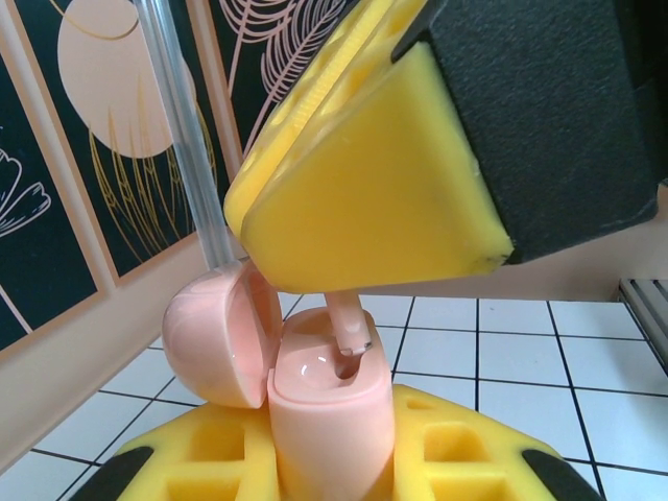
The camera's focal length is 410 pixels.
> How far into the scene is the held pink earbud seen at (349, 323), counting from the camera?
7.3 cm
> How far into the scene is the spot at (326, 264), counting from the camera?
6.5 cm
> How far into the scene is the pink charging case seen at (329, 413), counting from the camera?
5.9 cm
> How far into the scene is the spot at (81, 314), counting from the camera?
58.7 cm
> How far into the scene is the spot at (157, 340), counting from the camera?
67.2 cm
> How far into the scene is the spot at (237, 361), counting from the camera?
6.6 cm
